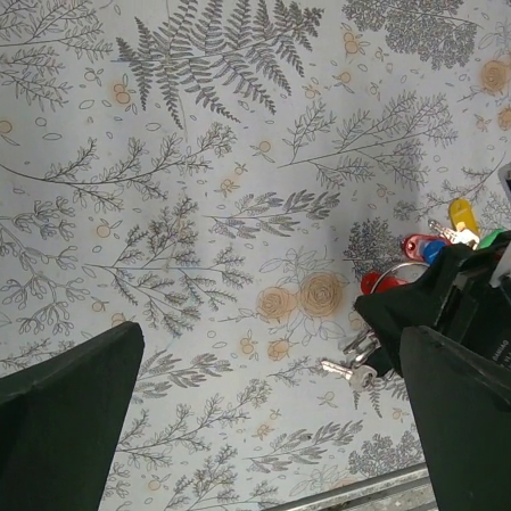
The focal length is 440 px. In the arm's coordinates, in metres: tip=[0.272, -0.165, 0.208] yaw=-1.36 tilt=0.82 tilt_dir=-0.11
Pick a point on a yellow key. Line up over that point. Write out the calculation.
Yellow key: at (461, 211)
Where the gripper would land: (189, 276)
Offset right in the picture ≈ 0.242 m
Offset up in the picture ≈ 0.052 m
Picture right, in the arm's axes = (cos(yaw), sin(yaw)) = (cos(-1.36), sin(-1.36)) = (0.209, -0.978)
Picture up, in the arm's axes = (-sin(yaw), cos(yaw)) = (0.978, 0.209)
Move = offset right * picture right + offset up * picture up = 0.242 * (0.209, -0.978) + 0.052 * (0.978, 0.209) = (0.101, -0.226) m
Target = tip + move = (0.272, -0.165) + (0.101, -0.226) = (0.373, -0.391) m
Distance to move = sqrt(0.101^2 + (-0.226)^2) = 0.248 m
Lined up before the move (within 0.02 m)? 0.248 >= 0.02, so no
